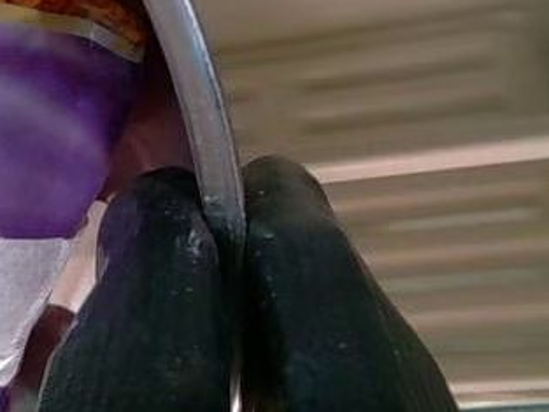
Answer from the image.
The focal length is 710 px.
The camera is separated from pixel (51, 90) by 98 millimeters.
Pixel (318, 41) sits 485 millimeters from the camera.
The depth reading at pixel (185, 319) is 64 millimeters.
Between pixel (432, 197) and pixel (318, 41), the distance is 137 millimeters.
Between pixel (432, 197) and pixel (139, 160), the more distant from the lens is pixel (432, 197).
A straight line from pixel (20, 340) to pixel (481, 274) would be 311 millimeters long.
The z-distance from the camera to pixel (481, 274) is 390 millimeters.
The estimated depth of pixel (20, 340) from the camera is 116 millimeters.
